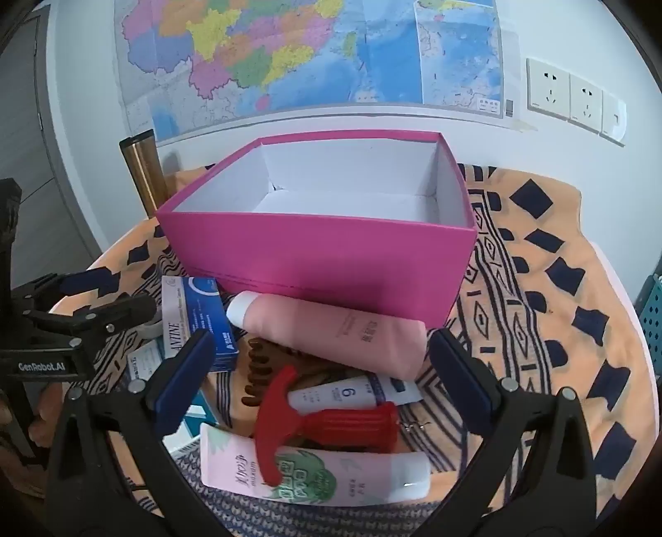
(1) distance from camera to the green-printed tube located at (314,474)?
Solution: 10.8cm
(2) Which one is deeper in the image, the small white tube located at (334,394) or the surface at (282,462)?
Solution: the small white tube located at (334,394)
(3) If you measured from the camera, how much farther would the surface at (155,239) be than the surface at (502,141)?
Solution: 6.5cm
(4) Find the distance between the surface at (289,372) and the camera.
Solution: 16.7cm
